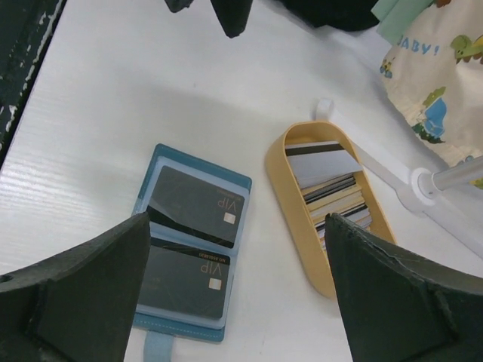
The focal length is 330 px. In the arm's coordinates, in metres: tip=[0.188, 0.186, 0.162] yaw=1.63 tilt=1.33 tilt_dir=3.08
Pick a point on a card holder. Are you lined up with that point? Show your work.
Card holder: pixel (318, 131)
Where the gripper would land if it went straight down: (161, 265)
Gap right in the picture ≈ 0.160 m
Gap up in the picture ≈ 0.159 m
Picture right, in the arm's axes = (cos(yaw), sin(yaw)) = (cos(1.63), sin(1.63)) = (-0.059, 0.998)
Picture up, in the arm's axes = (-sin(yaw), cos(yaw)) = (-0.998, -0.059)
Move = gap right × picture right + gap up × picture up = 0.160 × (-0.059, 0.998) + 0.159 × (-0.998, -0.059) = (-0.168, 0.150) m
Target = tip + move = (0.188, 0.186) + (-0.168, 0.150) = (0.020, 0.336) m
Length of the move = √((-0.168)² + 0.150²) = 0.225 m
Lined up (within 0.02 m)? 0.225 ≥ 0.02, so no
